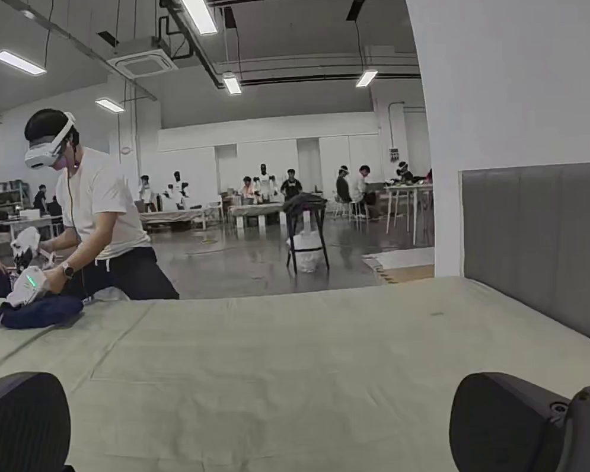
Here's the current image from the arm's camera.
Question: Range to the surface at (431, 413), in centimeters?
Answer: Around 46.9cm.

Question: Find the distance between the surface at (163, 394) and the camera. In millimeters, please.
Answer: Around 551mm.

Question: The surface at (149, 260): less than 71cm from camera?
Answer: No.

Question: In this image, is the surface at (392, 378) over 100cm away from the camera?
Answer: No.

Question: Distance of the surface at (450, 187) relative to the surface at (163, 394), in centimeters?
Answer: Around 141.7cm.

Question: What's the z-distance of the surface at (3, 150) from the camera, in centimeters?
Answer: Around 790.4cm.

